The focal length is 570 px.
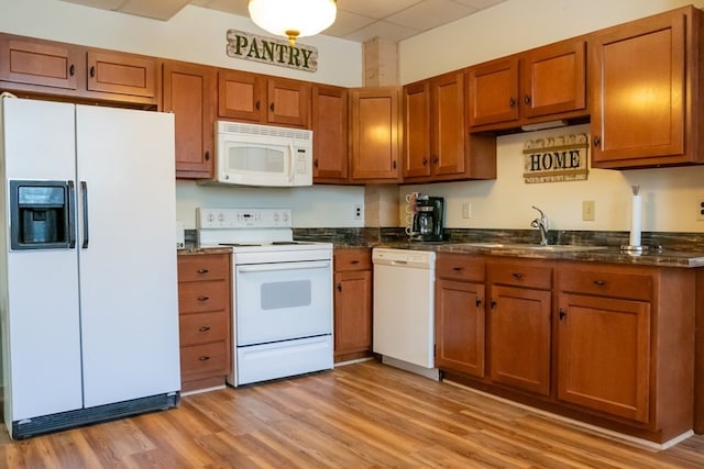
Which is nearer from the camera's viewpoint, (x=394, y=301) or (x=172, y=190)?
(x=172, y=190)

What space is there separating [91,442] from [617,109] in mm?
3083

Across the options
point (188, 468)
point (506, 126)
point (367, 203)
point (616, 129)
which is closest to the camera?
point (188, 468)

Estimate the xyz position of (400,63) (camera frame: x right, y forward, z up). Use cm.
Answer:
(41, 471, 143)

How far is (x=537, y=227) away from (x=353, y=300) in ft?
4.50

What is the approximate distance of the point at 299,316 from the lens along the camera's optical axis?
3.80 m

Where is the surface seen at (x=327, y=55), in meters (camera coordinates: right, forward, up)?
(-0.20, 4.55, 1.44)

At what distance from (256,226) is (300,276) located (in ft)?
2.00

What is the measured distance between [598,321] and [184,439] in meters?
2.09

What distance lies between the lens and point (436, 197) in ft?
14.1

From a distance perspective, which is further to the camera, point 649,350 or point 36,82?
point 36,82

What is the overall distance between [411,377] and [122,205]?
6.91 ft

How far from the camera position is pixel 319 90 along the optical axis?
13.6 ft

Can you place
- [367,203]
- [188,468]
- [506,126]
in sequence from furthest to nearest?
[367,203]
[506,126]
[188,468]

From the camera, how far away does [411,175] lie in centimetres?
423

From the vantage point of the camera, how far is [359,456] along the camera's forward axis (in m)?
2.54

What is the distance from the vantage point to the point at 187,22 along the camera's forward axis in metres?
3.90

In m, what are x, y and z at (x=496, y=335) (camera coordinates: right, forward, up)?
(0.83, 3.25, -0.58)

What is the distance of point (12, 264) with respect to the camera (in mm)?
2717

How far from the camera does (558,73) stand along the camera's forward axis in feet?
10.5

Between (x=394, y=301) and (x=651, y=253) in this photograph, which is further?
(x=394, y=301)

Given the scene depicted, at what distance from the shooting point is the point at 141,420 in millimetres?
3018

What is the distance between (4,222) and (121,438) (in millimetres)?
1196
